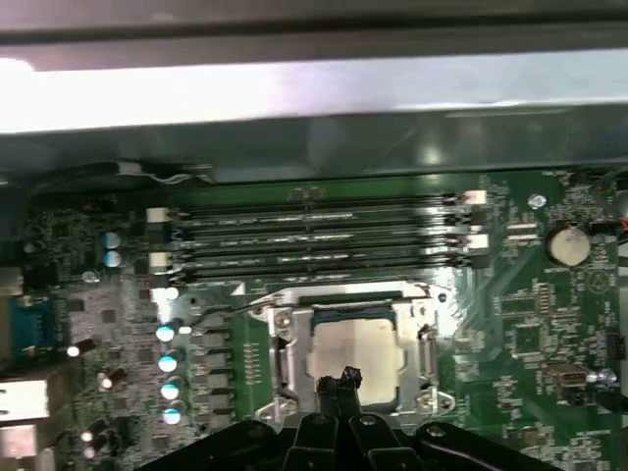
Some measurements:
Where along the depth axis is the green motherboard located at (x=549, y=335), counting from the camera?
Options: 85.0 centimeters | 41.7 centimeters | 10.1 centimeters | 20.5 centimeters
20.5 centimeters

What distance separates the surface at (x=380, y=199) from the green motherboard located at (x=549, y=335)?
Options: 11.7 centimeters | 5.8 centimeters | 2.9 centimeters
11.7 centimeters

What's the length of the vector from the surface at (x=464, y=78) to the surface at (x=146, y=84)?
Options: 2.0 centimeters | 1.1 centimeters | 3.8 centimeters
3.8 centimeters

